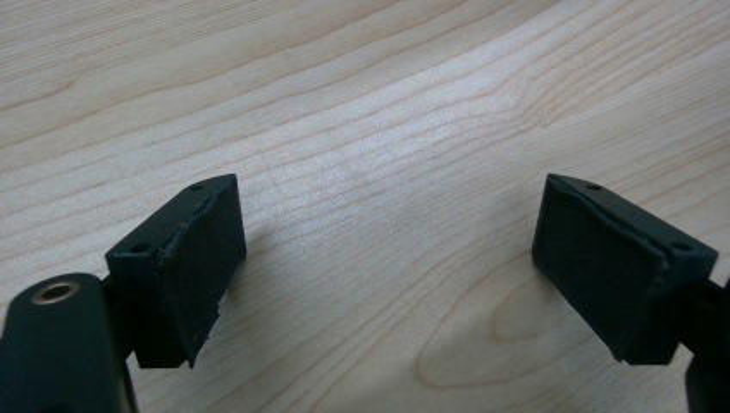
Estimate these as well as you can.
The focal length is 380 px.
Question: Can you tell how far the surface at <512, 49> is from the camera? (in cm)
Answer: 14 cm.

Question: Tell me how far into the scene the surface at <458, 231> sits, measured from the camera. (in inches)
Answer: 4 in.

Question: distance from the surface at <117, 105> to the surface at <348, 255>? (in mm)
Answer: 94 mm.

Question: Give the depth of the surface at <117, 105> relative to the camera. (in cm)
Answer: 12 cm.

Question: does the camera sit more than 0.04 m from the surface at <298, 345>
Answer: Yep.

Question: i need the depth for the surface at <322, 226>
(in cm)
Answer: 11 cm.

